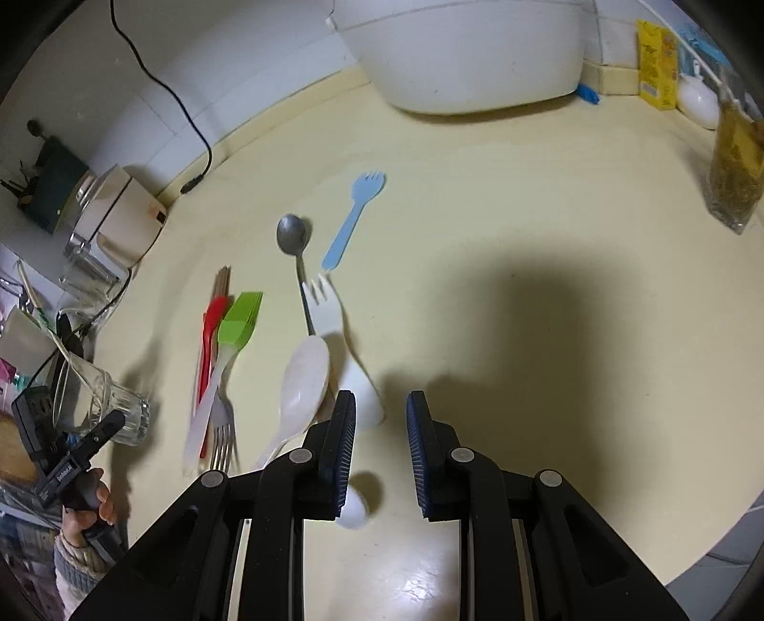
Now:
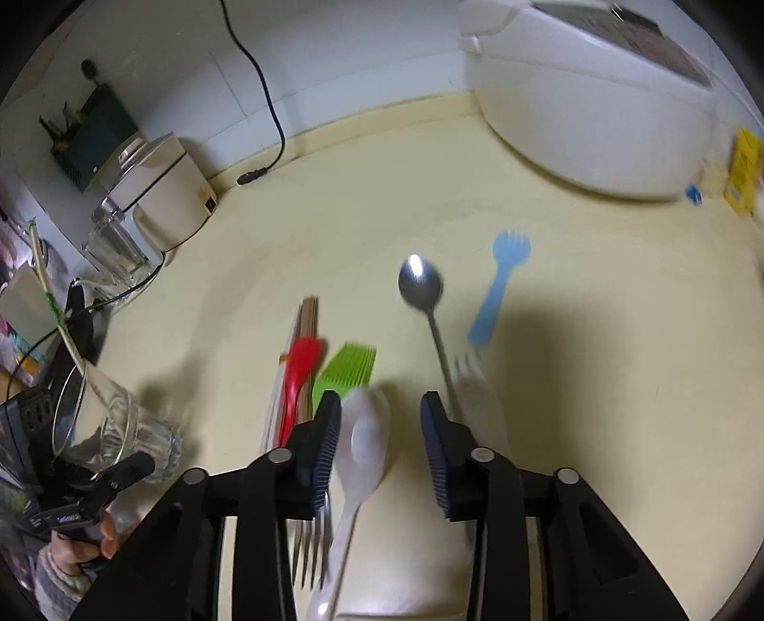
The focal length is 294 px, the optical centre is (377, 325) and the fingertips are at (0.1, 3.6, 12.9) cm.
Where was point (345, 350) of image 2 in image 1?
[240, 298]
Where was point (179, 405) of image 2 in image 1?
[147, 378]
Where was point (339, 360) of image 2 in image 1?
[236, 306]
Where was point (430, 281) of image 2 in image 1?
[294, 229]
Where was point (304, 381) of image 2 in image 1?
[215, 327]
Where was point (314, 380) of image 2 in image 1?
[220, 324]
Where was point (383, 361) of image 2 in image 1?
[278, 303]
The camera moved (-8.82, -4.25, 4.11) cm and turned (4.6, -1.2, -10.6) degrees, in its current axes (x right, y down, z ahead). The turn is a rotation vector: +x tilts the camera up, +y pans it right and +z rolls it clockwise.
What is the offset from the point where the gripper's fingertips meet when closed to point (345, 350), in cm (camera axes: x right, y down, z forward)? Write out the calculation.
In image 1: (240, 298)
Lens distortion: too large to triangulate
Estimated depth ~ 20.3 cm
Right of the camera = (x - centre x) * depth / focal length = (345 - 377) * 20.3 / 294 = -2.2 cm
Down from the camera = (y - centre y) * depth / focal length = (350 - 325) * 20.3 / 294 = 1.7 cm
From the fingertips = (right, down, depth) - fingertips = (-2.2, 1.7, 20.3) - (0.1, 3.6, 12.9) = (-2.3, -1.9, 7.4) cm
Between the fingers? no
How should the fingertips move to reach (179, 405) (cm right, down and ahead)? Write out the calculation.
In image 1: (147, 378)
Lens distortion: too large to triangulate
Estimated depth ~ 23.0 cm
Right of the camera ~ -19.3 cm
Down from the camera ~ 7.7 cm
From the fingertips = (right, down, depth) - fingertips = (-19.3, 7.7, 23.0) - (0.1, 3.6, 12.9) = (-19.4, 4.1, 10.1) cm
Between the fingers? no
